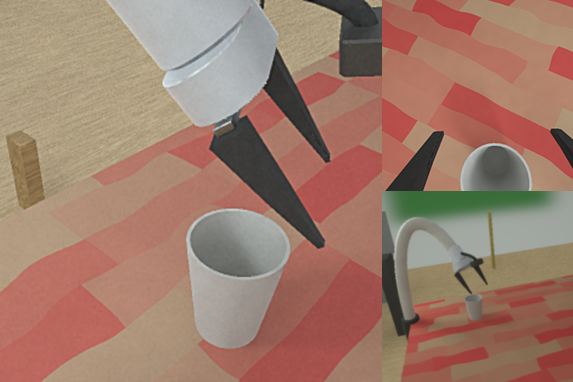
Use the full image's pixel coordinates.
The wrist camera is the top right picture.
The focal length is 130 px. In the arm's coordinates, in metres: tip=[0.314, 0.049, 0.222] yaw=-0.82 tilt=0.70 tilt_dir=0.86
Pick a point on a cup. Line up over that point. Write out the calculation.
Cup: pixel (496, 182)
Spot straight below the gripper: (497, 128)
Error right in the image ~ -0.005 m
Error up in the image ~ -0.092 m
Image right, in the arm's axes = (cos(yaw), sin(yaw)) = (cos(-0.82), sin(-0.82)) = (0.682, -0.731)
Image up, in the arm's axes = (-sin(yaw), cos(yaw)) = (0.731, 0.682)
Move = error right * image right + error up * image up = -0.005 * (0.682, -0.731) + (-0.092) * (0.731, 0.682) = (-0.071, -0.059) m
Goal = tip + move = (0.314, 0.049) + (-0.071, -0.059) = (0.243, -0.010) m
Distance to move = sqrt((-0.071)**2 + (-0.059)**2) = 0.092 m
Lined up before the move (within 0.02 m)? 0.092 >= 0.02, so no
